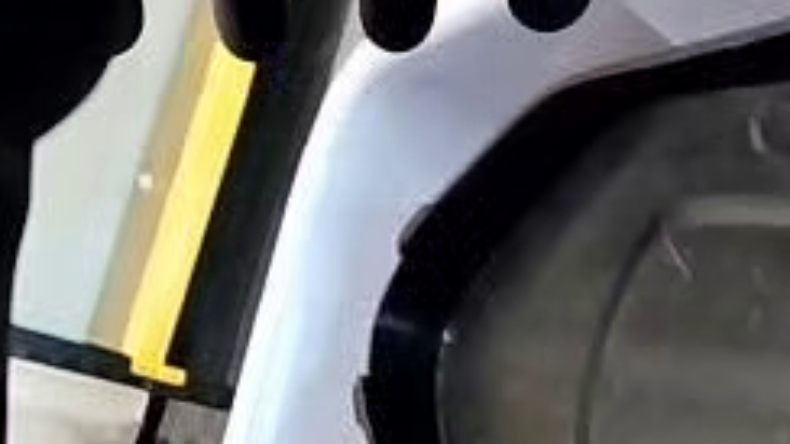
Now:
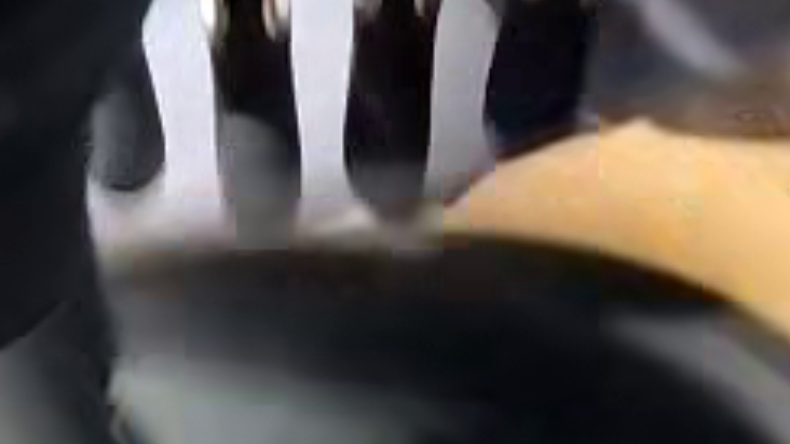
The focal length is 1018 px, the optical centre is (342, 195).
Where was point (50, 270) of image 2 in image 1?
on the gripper
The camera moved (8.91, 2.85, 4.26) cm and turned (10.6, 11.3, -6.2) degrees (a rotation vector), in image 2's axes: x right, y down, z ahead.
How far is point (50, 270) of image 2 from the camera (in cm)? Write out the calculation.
Match in image 1: it moves with the camera, so can't triangulate
Depth ≈ 8.5 cm
